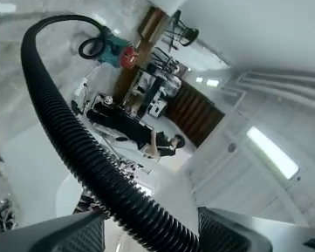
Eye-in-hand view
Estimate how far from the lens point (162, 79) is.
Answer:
It's about 241.6 centimetres away.
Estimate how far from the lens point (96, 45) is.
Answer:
It's about 123.7 centimetres away.
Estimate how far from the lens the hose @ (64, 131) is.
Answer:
It's about 17.3 centimetres away.
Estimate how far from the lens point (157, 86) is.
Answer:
It's about 246.7 centimetres away.
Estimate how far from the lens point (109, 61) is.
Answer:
It's about 135.1 centimetres away.
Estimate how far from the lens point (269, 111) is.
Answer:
It's about 224.6 centimetres away.
